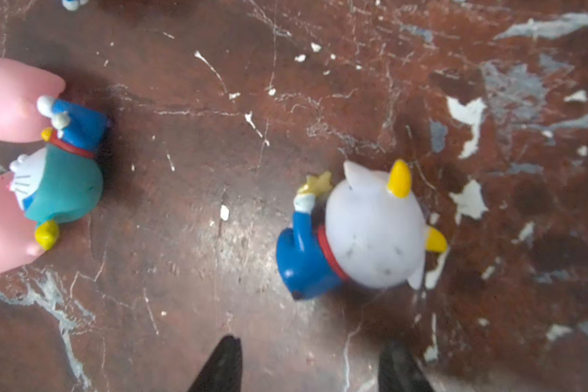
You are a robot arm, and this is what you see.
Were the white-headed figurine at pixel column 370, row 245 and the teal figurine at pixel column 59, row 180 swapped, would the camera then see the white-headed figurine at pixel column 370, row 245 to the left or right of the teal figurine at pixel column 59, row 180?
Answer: left
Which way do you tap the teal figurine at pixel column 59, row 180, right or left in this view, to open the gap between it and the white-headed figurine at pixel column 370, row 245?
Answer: left
